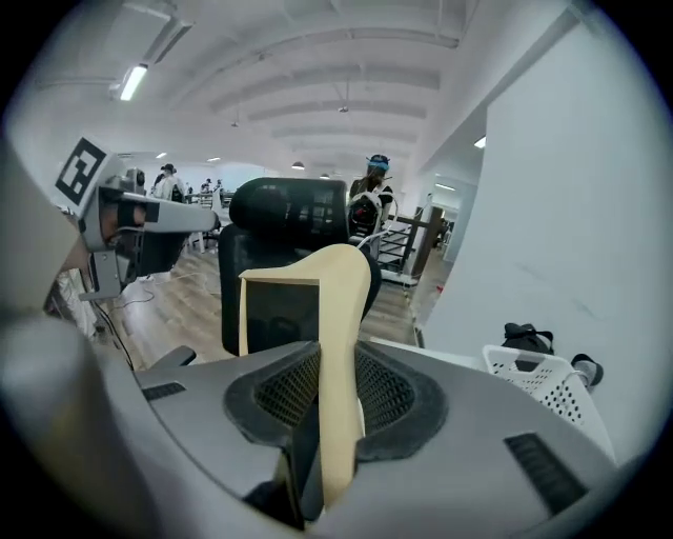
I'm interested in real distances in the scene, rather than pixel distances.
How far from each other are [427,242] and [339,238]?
229.4 centimetres

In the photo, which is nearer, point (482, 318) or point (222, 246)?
point (222, 246)

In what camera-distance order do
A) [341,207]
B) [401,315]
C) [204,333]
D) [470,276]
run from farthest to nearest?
[401,315] → [204,333] → [470,276] → [341,207]

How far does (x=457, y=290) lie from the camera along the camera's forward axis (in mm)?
982

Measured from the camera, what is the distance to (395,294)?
2.159 m

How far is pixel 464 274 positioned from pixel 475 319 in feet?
1.186

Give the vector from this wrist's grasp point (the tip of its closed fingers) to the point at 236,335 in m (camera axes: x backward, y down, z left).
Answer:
(-0.362, 0.189, 0.342)

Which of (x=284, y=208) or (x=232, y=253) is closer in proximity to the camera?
(x=284, y=208)

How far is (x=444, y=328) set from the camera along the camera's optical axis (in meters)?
1.019

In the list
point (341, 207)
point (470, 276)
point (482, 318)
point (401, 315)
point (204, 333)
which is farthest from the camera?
point (401, 315)

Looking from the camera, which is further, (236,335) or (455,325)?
(455,325)

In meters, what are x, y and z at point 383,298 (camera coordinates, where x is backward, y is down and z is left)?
(-2.015, 0.439, -0.591)

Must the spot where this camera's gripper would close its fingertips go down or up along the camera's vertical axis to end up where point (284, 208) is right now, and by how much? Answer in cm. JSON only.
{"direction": "up", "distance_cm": 18.4}

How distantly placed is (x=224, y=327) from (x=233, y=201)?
0.430 metres

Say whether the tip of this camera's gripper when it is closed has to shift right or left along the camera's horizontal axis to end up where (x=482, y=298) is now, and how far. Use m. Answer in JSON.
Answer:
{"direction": "right", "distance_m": 0.802}

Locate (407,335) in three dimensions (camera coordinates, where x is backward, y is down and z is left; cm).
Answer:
(-145.4, 70.7, -69.7)

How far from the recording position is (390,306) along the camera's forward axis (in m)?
1.876

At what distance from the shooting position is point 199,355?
0.891 meters

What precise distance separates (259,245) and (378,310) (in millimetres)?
1620

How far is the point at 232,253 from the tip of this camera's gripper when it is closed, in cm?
47.5

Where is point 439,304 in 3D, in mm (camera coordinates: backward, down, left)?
(-1220, 344, -868)

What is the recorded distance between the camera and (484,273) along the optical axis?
727 mm

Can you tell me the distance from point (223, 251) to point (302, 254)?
280 mm

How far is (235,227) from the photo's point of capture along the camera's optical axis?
0.443 m

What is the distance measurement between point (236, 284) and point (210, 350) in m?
1.038

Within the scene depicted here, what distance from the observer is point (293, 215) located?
351 mm

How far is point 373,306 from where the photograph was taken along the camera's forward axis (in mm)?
1832
